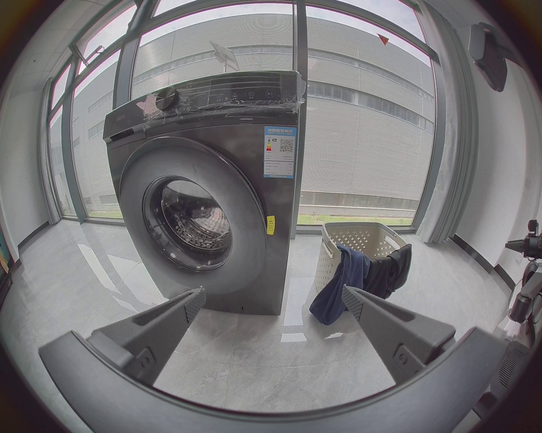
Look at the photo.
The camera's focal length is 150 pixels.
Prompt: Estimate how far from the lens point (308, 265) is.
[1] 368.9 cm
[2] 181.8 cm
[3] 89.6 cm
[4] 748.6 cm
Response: [3]

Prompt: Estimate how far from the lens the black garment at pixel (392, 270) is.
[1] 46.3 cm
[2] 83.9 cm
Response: [1]

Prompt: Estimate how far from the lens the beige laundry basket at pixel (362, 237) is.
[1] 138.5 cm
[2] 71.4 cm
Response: [2]

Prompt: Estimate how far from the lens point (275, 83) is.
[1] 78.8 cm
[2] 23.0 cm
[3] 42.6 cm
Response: [2]

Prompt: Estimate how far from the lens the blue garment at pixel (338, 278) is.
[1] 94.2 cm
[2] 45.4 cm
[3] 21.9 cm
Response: [2]

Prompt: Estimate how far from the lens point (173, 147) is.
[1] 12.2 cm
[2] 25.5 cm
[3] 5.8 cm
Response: [2]

